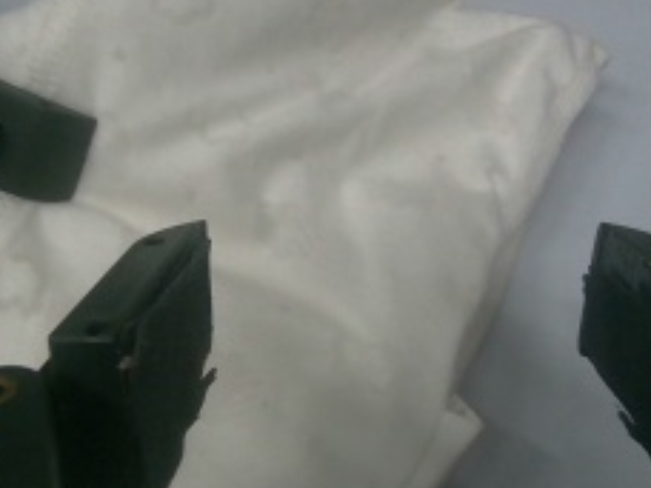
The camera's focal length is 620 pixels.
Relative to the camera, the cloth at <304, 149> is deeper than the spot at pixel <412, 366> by 2.6 cm.
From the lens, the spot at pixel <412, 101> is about 16.7 cm away.
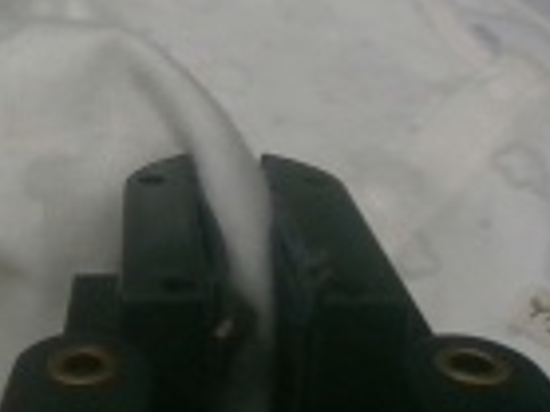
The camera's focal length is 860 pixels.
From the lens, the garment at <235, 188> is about 9.5 cm away.
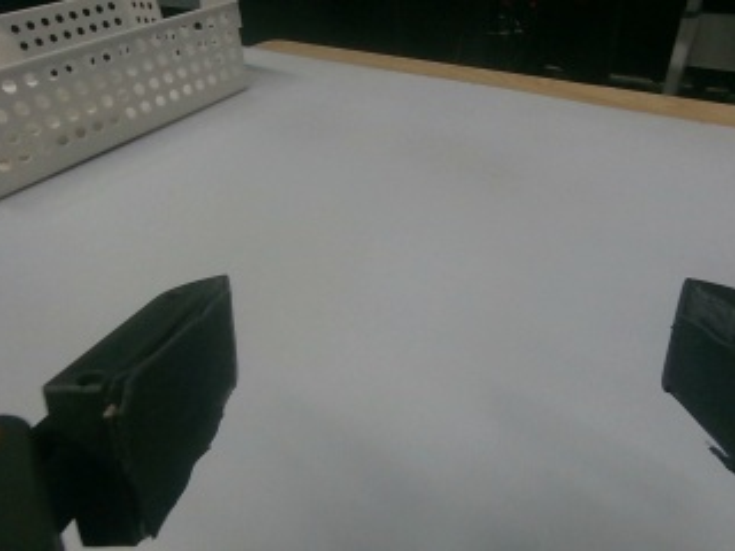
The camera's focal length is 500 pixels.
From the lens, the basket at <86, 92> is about 39.8 cm away.
